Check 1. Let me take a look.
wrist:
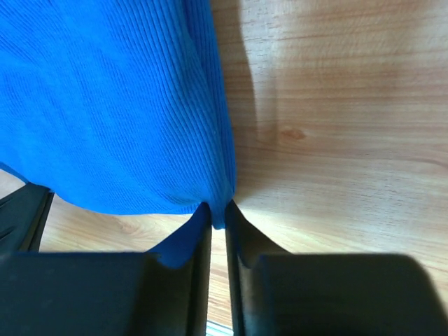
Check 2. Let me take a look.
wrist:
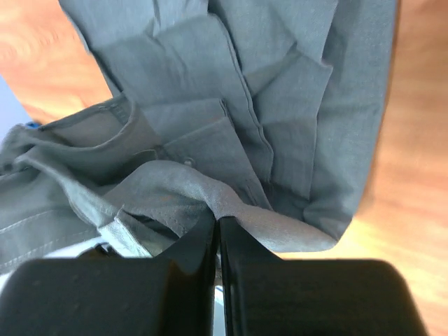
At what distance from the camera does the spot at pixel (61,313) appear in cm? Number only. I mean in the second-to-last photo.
2.9

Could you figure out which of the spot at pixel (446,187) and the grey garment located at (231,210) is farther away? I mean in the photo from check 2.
spot at pixel (446,187)

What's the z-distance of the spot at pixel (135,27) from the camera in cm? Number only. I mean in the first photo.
8.7

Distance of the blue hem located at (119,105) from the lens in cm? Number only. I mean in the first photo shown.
11.8

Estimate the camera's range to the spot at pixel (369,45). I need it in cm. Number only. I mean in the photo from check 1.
7.8

